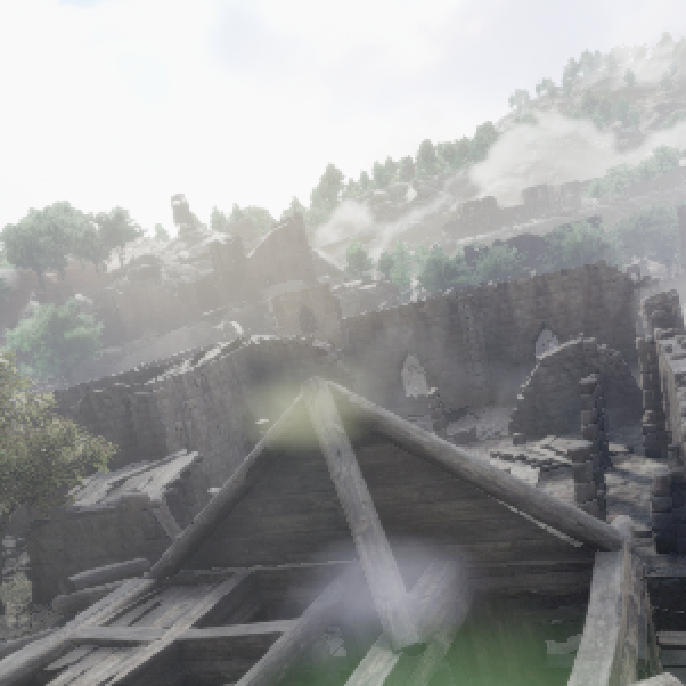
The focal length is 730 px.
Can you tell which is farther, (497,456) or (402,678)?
(497,456)

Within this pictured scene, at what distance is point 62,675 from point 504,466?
876 inches

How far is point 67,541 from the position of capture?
19.7 meters

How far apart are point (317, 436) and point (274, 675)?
3.67 m

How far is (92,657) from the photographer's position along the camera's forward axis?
10.8 m

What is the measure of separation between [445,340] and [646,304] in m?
18.1

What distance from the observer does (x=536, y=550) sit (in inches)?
427

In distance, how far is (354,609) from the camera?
40.3 ft

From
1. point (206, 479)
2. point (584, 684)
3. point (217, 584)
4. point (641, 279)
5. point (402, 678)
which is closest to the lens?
point (584, 684)

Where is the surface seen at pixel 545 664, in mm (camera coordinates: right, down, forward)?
(3386, 5363, 11315)

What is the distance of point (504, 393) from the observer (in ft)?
146

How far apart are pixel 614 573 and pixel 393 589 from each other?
10.4ft

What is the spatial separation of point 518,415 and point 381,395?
539 inches

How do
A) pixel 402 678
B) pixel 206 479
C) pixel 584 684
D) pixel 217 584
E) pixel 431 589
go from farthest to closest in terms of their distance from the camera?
pixel 206 479, pixel 217 584, pixel 431 589, pixel 402 678, pixel 584 684

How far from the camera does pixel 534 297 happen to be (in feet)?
142

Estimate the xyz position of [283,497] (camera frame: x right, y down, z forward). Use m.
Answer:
(-1.04, 2.80, 12.55)

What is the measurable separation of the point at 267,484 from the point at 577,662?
6.54 metres

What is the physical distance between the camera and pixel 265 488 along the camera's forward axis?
1268 centimetres

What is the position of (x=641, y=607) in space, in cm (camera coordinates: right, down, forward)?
(448, 399, 1036)

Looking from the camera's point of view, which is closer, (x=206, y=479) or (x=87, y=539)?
(x=87, y=539)

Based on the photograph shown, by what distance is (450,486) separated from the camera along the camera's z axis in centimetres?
1130

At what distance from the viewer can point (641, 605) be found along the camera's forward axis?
10.7 meters

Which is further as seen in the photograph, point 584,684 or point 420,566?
point 420,566
